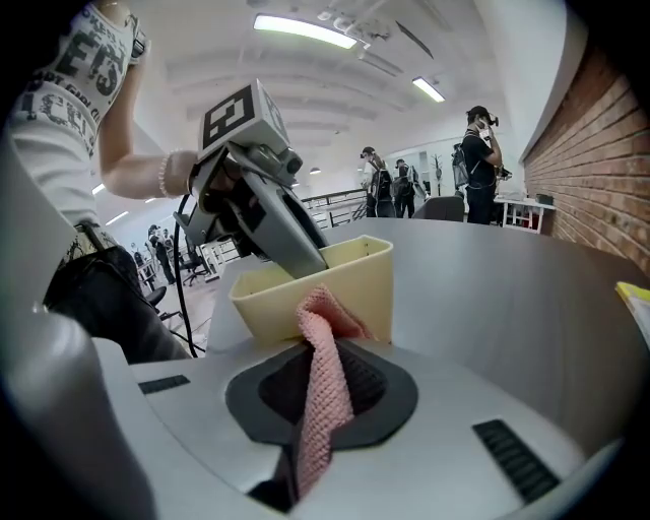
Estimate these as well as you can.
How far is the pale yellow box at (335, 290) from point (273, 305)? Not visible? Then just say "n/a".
It's about 1.6 in.
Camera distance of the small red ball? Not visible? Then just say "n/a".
n/a
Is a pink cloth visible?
Yep.
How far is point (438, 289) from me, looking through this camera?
About 8.0 in.
